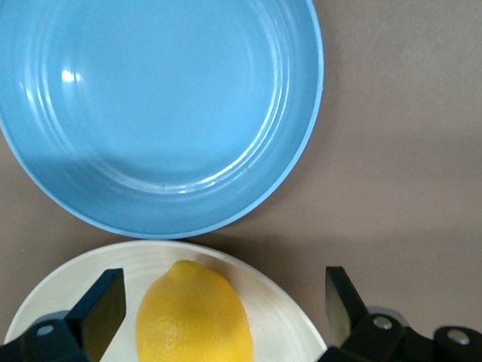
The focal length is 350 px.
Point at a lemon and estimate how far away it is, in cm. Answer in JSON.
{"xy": [194, 314], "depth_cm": 18.0}
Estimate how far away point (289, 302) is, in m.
0.207
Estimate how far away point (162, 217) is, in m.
0.214
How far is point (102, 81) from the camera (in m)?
0.223
